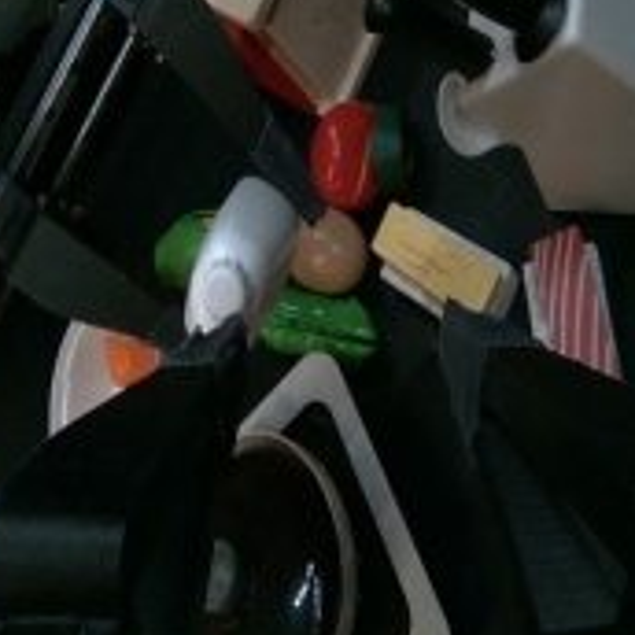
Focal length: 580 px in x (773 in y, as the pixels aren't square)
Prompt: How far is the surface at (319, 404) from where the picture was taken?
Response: I'd say 14 inches.

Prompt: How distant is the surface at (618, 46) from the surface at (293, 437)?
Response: Roughly 9 inches in a straight line.

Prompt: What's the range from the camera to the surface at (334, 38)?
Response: It's roughly 16 inches from the lens.

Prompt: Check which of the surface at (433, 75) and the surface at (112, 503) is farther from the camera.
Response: The surface at (433, 75).

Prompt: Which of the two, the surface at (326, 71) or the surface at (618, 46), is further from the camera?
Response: The surface at (326, 71).

